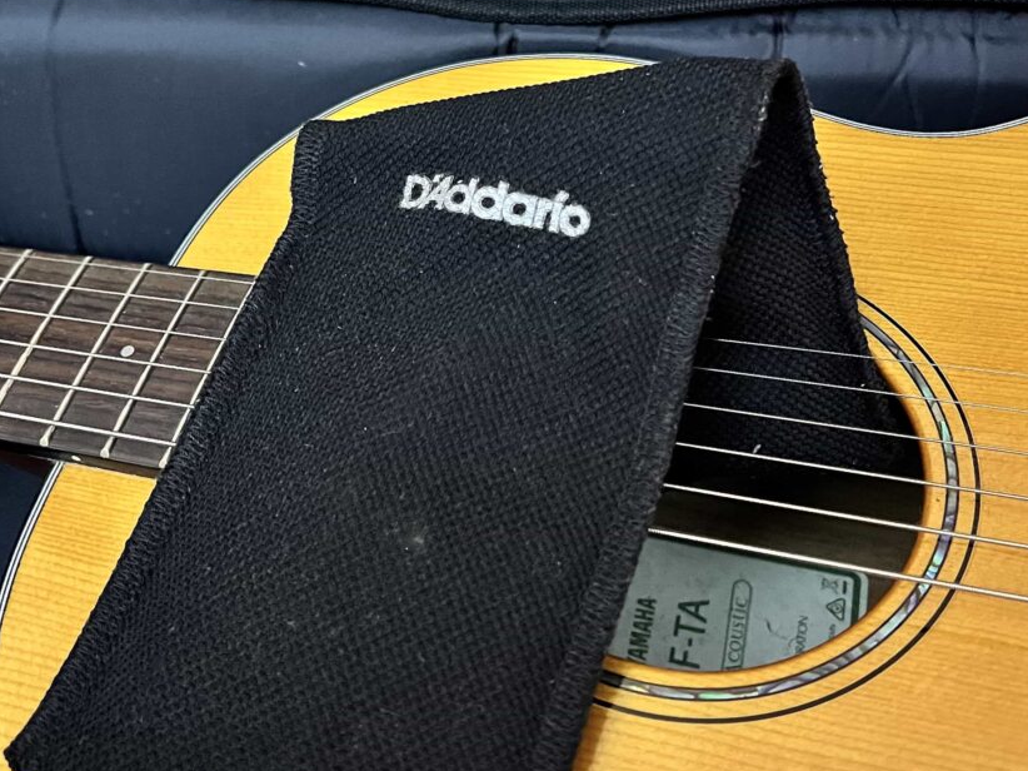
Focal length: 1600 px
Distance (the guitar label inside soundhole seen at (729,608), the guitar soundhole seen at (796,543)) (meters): 0.022
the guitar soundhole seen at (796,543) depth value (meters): 0.381
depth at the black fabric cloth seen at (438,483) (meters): 0.318
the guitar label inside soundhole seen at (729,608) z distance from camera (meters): 0.379
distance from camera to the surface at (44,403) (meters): 0.366
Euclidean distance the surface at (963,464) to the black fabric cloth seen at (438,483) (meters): 0.113
